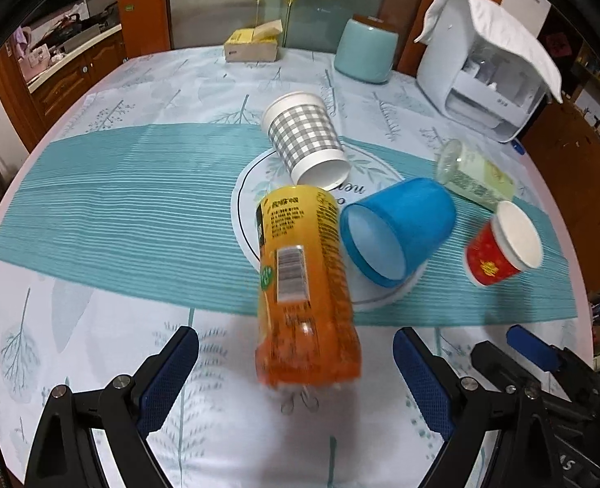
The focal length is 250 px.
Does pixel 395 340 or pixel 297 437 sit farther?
pixel 297 437

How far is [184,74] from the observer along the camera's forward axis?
0.35 m

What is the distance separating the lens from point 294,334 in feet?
0.40

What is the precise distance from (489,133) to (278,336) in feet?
2.00

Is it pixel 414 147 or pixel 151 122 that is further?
pixel 414 147

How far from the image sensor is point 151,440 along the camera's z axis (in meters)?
0.12

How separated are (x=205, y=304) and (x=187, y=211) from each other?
8.9cm

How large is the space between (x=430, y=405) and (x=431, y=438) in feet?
0.47

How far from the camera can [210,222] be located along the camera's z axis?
21.1 cm

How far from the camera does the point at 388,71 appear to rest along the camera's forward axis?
39.3cm

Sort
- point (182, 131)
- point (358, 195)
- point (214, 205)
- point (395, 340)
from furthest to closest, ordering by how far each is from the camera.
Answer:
1. point (182, 131)
2. point (358, 195)
3. point (214, 205)
4. point (395, 340)

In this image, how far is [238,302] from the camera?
181 millimetres

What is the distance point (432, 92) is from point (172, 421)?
0.62 meters

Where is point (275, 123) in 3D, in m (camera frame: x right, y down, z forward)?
(-0.022, -0.113, 0.217)

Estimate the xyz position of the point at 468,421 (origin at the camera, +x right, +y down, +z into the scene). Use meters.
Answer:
(0.049, 0.049, 0.047)

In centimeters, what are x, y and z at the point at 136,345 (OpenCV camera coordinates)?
(-12.4, 7.5, 15.1)

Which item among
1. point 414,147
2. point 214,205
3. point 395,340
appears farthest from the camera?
point 414,147

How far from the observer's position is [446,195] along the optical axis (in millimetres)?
197

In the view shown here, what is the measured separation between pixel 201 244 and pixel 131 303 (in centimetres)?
7.8

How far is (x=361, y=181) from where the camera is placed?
0.26 m

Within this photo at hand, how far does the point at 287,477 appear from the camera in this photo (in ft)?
0.39

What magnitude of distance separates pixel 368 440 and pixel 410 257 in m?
0.14
